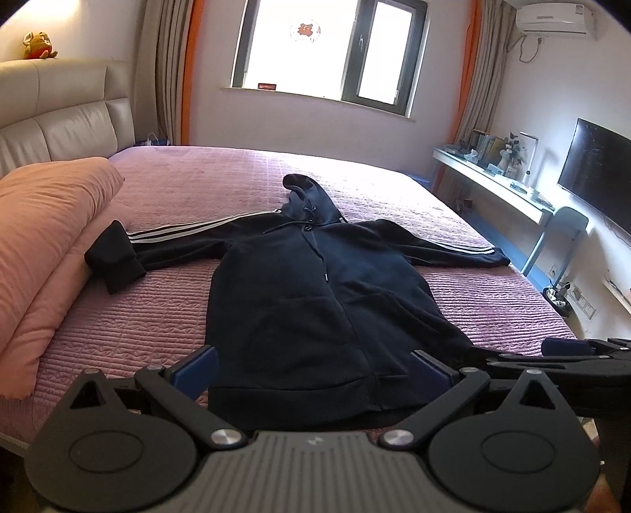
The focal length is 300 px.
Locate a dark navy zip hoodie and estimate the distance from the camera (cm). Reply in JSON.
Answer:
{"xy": [315, 300], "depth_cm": 56.7}

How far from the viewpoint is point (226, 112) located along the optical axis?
1.99 meters

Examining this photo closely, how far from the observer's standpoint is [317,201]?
927mm

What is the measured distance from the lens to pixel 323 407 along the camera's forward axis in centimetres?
37.9

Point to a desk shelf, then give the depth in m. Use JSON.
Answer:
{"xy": [493, 185], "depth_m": 1.600}

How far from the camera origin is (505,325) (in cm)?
60.6

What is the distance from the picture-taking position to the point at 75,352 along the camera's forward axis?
35.0cm

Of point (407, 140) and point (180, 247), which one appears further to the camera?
point (407, 140)

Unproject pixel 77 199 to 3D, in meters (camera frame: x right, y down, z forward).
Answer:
(-0.466, -0.153, 0.427)

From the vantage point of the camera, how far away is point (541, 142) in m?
1.57

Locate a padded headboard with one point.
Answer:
(58, 118)

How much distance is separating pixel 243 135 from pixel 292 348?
7.030 ft

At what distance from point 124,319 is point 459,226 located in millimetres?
1212

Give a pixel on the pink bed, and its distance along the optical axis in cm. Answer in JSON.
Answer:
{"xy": [157, 315], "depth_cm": 46.2}

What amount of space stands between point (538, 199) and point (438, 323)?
1.59 metres

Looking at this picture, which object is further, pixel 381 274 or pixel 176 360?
pixel 381 274

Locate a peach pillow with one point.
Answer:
(47, 237)

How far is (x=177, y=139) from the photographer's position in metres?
1.95

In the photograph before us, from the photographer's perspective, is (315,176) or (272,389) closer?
(272,389)

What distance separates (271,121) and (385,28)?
1283 mm

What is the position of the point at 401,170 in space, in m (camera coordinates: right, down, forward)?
(0.761, -0.940, 2.398)

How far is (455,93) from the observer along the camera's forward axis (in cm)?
198.7
